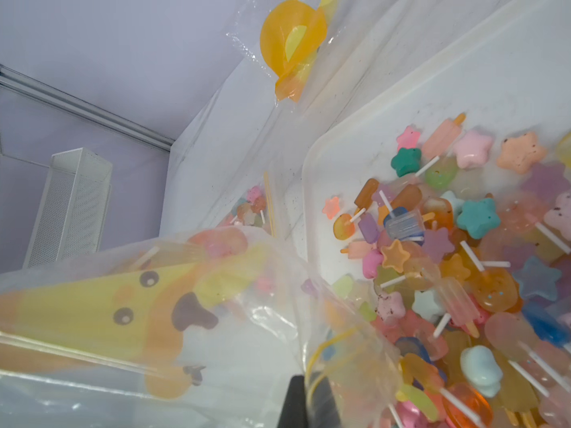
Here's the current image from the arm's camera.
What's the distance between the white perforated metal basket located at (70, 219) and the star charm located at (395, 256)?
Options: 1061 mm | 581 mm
581 mm
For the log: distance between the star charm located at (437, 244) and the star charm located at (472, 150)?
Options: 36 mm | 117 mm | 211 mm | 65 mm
65 mm
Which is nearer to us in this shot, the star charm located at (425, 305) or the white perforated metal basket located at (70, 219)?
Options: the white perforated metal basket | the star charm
the star charm
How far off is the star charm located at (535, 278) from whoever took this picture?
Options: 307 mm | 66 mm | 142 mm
142 mm
